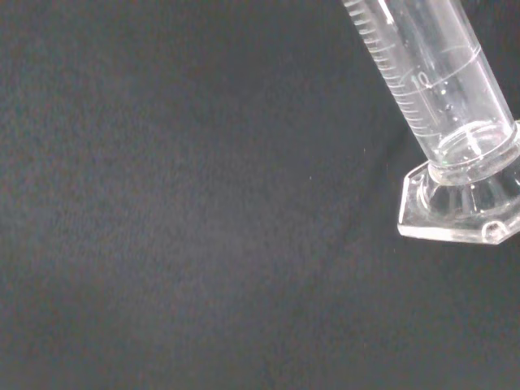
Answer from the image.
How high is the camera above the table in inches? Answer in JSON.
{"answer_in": 12.2}
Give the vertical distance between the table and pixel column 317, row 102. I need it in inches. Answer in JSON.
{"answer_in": 0.0}
